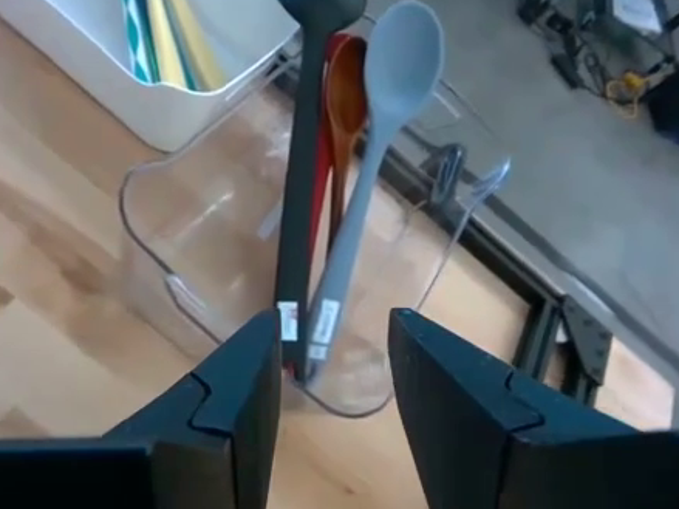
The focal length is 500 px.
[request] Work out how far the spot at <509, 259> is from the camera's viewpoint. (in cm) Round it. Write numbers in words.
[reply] forty-eight centimetres
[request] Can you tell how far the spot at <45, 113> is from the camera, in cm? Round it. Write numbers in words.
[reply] thirty-three centimetres
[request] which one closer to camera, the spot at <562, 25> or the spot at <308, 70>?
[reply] the spot at <308, 70>
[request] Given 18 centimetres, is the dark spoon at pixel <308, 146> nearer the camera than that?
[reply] no
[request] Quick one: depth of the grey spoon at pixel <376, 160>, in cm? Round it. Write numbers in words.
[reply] thirty-five centimetres
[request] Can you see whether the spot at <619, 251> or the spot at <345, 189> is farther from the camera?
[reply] the spot at <619, 251>
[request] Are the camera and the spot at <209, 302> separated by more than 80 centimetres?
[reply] no
